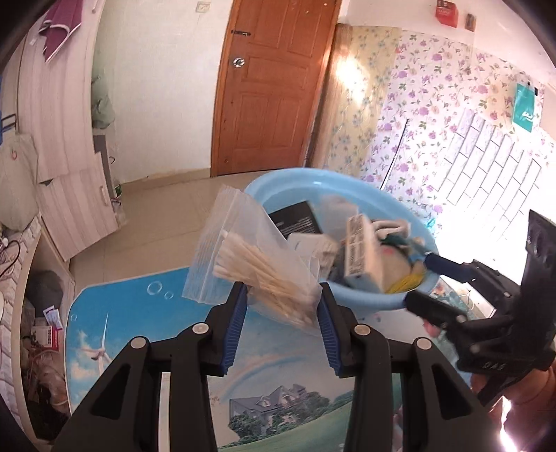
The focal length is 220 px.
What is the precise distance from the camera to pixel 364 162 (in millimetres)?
1521

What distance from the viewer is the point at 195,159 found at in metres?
1.444

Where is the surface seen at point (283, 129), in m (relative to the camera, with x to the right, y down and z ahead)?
(0.047, -0.805, 1.661)

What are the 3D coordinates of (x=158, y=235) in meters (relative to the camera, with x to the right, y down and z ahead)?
(-0.639, 0.049, 1.023)

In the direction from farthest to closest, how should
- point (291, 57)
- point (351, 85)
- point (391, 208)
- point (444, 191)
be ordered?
point (351, 85) → point (291, 57) → point (444, 191) → point (391, 208)

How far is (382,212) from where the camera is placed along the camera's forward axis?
317 mm

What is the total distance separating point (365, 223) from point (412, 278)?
0.254 feet

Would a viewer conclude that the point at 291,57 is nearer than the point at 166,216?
No

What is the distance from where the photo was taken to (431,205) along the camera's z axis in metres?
1.128

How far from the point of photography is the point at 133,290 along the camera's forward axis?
21.2 cm

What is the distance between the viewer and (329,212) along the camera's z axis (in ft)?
0.727

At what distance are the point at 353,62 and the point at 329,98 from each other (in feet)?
1.317

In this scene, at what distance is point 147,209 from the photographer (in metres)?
1.169

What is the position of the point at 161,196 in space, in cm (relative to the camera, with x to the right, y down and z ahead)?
(-79.4, -20.8, 130.2)

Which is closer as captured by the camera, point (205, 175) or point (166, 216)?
point (166, 216)

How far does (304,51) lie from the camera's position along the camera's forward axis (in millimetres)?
1253

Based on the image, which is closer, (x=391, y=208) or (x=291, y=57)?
(x=391, y=208)

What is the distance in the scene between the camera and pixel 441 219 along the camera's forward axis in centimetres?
107.9

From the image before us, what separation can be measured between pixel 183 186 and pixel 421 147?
165.7cm

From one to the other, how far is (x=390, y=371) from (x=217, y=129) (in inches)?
62.67

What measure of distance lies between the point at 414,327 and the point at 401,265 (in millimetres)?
121

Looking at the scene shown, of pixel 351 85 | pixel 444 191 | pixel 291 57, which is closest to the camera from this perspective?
pixel 444 191

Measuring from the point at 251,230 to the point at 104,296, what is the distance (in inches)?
8.78
